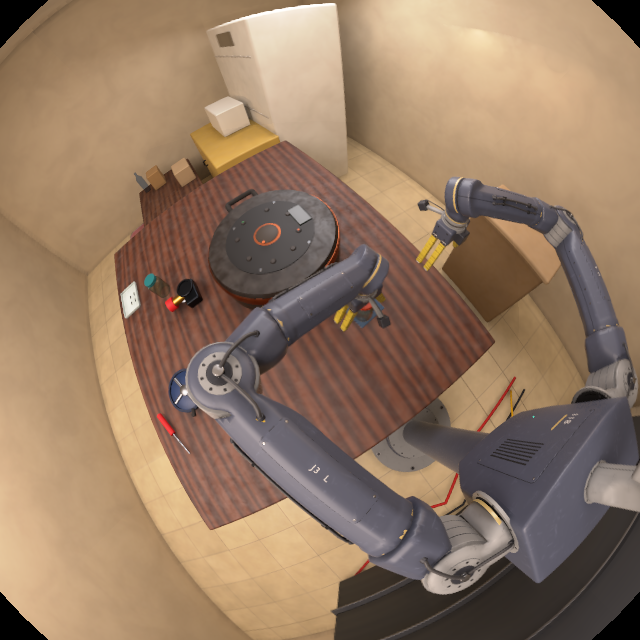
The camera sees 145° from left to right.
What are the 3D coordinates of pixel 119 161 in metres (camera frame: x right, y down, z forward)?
(-2.020, -1.597, 1.615)

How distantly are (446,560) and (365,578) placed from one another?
154.0 centimetres

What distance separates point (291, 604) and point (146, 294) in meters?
2.392

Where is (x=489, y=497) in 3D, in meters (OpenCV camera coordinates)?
(0.248, 0.260, 0.246)

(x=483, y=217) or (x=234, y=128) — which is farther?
(x=234, y=128)

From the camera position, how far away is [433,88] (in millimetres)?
1148

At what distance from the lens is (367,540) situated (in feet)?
0.740

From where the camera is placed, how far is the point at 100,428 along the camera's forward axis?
1481 mm

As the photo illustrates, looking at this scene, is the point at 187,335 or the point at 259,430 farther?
the point at 187,335

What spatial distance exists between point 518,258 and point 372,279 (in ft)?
3.695

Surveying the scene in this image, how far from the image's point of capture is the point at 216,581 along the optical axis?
1.113m

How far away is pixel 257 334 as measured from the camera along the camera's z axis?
1.130ft

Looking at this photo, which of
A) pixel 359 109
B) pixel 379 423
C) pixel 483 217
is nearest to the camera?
pixel 379 423

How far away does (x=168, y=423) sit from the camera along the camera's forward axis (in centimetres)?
86.3

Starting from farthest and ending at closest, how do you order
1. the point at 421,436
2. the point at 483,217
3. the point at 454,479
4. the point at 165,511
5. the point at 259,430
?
the point at 165,511, the point at 454,479, the point at 483,217, the point at 421,436, the point at 259,430

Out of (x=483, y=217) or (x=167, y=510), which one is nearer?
(x=483, y=217)

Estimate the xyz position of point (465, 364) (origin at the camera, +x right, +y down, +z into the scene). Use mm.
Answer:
(545, 167, 830)

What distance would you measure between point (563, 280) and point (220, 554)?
3.236 metres

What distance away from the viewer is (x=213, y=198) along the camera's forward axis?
1264 millimetres

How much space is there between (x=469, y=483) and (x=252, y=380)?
44.3 cm

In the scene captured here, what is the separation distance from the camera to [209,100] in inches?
66.67

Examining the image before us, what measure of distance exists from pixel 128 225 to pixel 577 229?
361.7cm

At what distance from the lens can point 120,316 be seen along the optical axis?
1.979 meters
